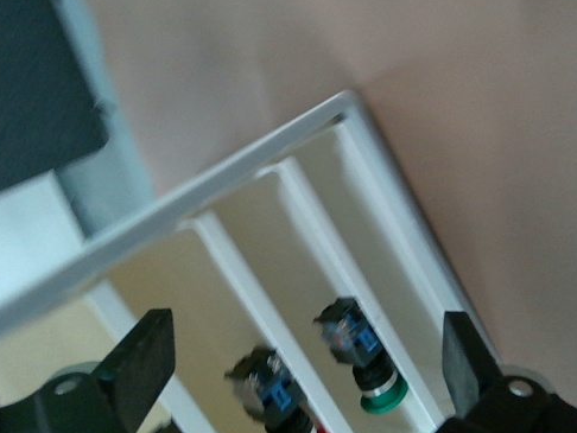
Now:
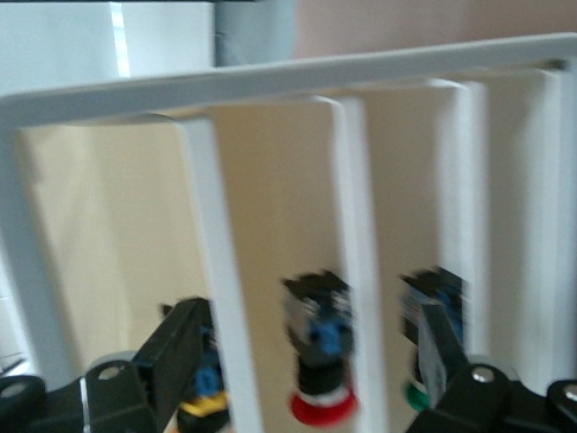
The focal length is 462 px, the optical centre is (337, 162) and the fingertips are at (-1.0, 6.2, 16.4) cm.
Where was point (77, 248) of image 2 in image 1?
out of view
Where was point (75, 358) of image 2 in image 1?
out of view
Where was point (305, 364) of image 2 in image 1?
[271, 429]
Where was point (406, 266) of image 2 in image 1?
[317, 310]
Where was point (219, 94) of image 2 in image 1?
[104, 261]
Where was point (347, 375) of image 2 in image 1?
[310, 418]
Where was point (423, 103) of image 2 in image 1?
[261, 189]
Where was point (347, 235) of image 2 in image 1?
[252, 310]
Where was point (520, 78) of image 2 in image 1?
[319, 139]
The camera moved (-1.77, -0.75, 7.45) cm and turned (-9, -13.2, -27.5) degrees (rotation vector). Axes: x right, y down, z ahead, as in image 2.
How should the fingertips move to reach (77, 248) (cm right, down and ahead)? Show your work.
Match in image 1: out of view, so can't triangulate
Estimated depth ≈ 21.4 cm
Right of the camera ≈ -12.2 cm
Down from the camera ≈ 4.0 cm
Offset = (right, down, depth) - fingertips = (-12.2, 4.0, 21.4) - (-1.0, 6.2, 16.4) = (-11.2, -2.2, 5.0) cm
Between the fingers? no
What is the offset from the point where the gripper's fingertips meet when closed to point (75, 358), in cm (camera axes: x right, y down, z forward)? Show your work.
Match in image 1: out of view, so can't triangulate
Estimated depth ≈ 16.6 cm
Right of the camera = (x - centre x) · depth / focal length = (75 - 337) · 16.6 / 462 = -9.4 cm
Down from the camera = (y - centre y) · depth / focal length = (358 - 162) · 16.6 / 462 = 7.0 cm
Offset = (right, down, depth) - fingertips = (-9.4, 7.0, 16.6) - (-1.0, 6.2, 16.4) = (-8.4, 0.8, 0.2) cm
Between the fingers? no
